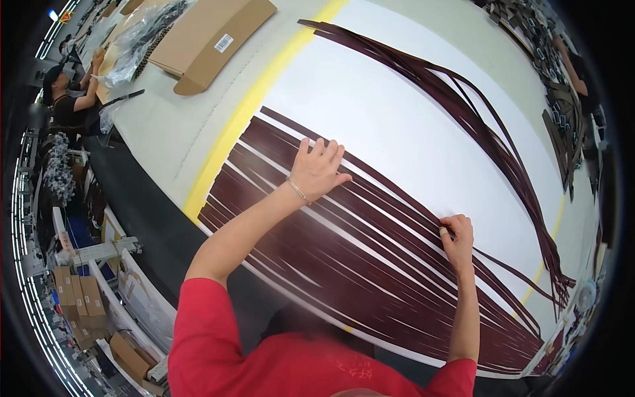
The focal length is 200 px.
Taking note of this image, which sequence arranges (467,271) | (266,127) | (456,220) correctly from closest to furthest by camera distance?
(467,271) → (456,220) → (266,127)

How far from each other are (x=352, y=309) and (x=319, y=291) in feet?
0.292

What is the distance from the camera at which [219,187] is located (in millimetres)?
439

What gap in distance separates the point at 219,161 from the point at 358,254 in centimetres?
36.7

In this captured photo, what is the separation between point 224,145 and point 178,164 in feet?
0.484

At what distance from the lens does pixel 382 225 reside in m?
0.380

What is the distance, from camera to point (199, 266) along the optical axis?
0.886 ft

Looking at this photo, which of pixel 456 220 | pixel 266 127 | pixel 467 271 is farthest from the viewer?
pixel 266 127

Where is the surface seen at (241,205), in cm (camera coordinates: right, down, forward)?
(-13.9, 1.9, 44.0)

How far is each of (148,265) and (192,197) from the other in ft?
4.945

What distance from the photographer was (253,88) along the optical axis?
16.45 inches

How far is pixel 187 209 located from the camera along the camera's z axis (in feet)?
1.496

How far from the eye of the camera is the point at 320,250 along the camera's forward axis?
40.7 centimetres

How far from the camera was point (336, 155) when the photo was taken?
0.370 metres

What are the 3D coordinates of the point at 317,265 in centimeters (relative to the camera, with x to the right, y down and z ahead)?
(2.8, 14.2, 40.6)

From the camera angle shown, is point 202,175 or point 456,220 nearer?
point 456,220

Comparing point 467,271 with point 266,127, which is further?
point 266,127

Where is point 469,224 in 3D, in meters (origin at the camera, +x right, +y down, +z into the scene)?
(0.333, 0.054, 0.307)

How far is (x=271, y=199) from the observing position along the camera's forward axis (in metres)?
0.332

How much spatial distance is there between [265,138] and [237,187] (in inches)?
4.91

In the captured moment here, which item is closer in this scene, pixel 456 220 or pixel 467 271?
pixel 467 271

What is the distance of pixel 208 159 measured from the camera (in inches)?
17.37

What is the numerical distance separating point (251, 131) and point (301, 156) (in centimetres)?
14.8
